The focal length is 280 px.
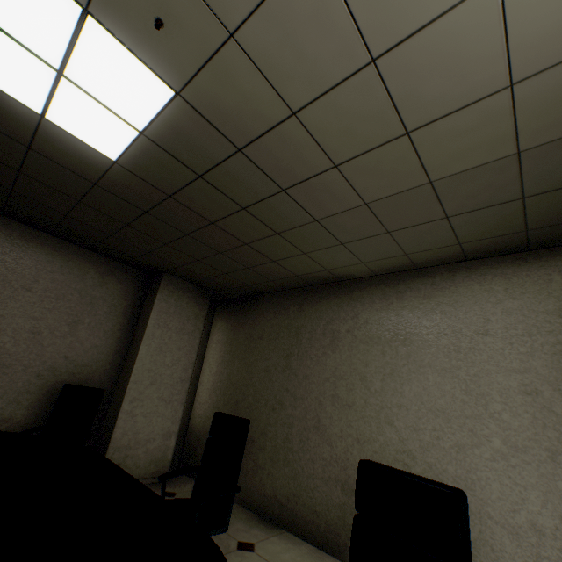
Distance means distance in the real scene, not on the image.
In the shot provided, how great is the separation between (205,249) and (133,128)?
1.79m

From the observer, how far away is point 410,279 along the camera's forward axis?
132 inches

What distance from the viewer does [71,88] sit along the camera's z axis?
176 centimetres

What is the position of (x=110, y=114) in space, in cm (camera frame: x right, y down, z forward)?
(-116, -113, 190)

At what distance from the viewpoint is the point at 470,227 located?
8.17ft

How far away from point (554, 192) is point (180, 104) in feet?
8.63

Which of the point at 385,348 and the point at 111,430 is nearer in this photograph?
the point at 385,348

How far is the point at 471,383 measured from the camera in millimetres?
2607

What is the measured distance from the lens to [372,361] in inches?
129

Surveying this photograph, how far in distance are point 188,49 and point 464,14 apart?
1.29 meters

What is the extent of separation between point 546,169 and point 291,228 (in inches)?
76.7

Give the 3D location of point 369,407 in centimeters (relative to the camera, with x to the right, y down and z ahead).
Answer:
(98, 140, 311)

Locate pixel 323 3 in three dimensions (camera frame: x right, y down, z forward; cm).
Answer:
(18, -120, 122)

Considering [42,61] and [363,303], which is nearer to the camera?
[42,61]

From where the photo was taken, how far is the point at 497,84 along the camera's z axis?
4.65 ft

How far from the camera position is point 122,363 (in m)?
4.33

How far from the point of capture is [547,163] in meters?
1.79

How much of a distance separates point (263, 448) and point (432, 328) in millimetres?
2666

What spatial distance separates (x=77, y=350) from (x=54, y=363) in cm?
28

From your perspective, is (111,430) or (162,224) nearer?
(162,224)

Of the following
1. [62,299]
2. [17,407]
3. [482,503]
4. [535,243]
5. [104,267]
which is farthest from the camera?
[104,267]

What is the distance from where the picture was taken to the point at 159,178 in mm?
2453

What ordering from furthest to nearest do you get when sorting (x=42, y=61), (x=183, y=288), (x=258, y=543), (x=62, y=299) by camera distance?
(x=183, y=288) → (x=62, y=299) → (x=258, y=543) → (x=42, y=61)
